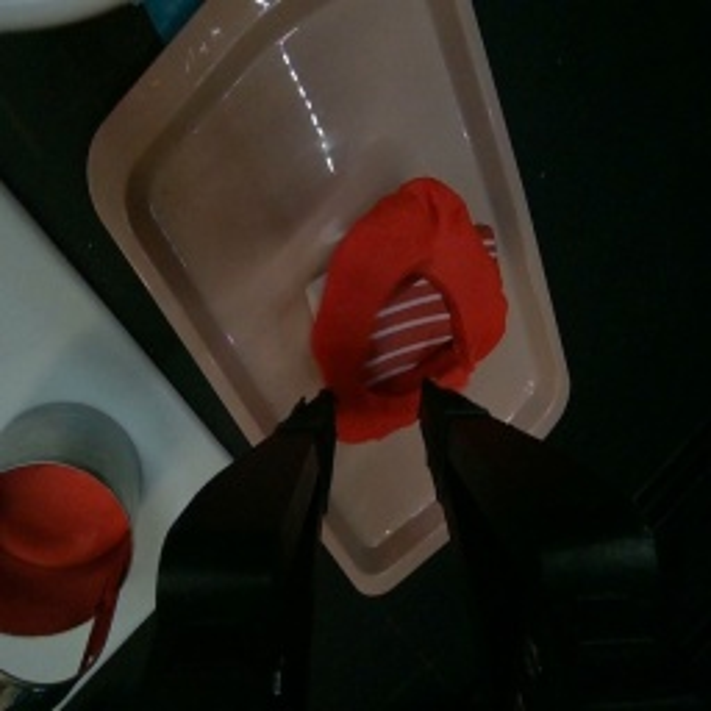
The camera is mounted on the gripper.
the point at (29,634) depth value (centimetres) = 15.5
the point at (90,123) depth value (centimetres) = 14.6
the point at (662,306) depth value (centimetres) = 25.9
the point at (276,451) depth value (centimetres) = 10.2
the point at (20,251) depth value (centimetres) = 14.7
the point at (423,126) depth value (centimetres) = 18.3
